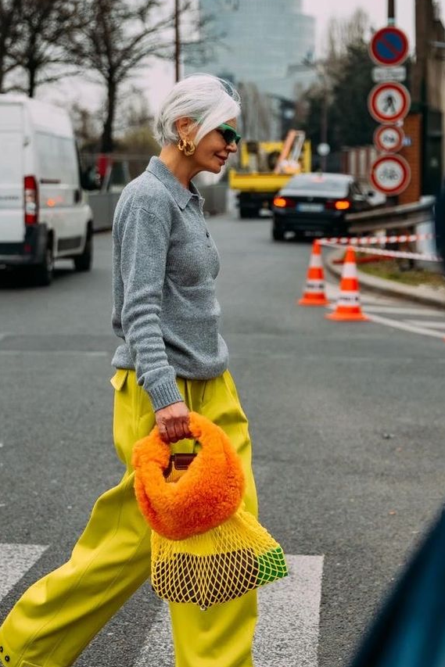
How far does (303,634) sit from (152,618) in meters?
0.52

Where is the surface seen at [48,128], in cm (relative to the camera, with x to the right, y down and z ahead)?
(-217, -255, 1671)

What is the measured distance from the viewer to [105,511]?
351 centimetres

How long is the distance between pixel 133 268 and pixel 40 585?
905 mm

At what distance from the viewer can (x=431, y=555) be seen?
1652 mm

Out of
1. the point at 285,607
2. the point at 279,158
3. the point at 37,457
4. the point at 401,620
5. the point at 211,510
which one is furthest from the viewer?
the point at 279,158

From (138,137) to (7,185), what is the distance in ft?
161

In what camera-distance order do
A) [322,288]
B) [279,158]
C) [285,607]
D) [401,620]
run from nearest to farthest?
[401,620], [285,607], [322,288], [279,158]

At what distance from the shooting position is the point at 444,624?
5.29 ft

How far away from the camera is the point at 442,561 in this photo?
5.35 ft

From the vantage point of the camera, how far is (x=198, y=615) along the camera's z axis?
3403 mm

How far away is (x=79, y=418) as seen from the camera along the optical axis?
7811 millimetres

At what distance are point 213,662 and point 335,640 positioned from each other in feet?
2.59

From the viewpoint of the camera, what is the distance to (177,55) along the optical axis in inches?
1565

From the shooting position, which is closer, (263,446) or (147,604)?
(147,604)

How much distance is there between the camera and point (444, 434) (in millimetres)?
7509

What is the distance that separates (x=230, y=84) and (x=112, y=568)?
130 cm

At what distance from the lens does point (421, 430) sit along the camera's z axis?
761 centimetres

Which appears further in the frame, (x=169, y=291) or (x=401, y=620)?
(x=169, y=291)

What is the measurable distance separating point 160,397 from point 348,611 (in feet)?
4.71

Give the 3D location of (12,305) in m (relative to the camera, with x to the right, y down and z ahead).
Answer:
(-2.23, -0.30, 14.25)

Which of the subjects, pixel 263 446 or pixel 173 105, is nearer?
pixel 173 105

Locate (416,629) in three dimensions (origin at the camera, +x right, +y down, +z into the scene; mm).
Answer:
(234, 357, 1633)
